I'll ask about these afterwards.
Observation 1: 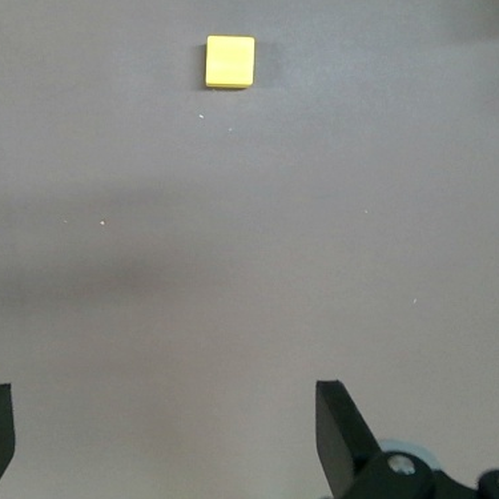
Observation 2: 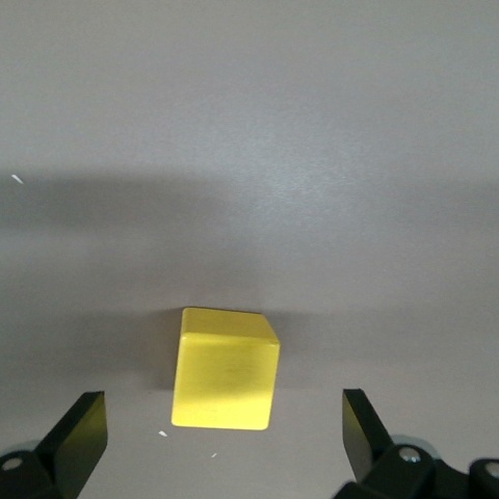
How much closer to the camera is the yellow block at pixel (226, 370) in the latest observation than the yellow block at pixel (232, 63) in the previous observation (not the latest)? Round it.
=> 0.34 metres.
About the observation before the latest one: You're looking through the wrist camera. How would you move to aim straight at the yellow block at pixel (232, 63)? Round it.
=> 0.05 metres right and 0.16 metres up.
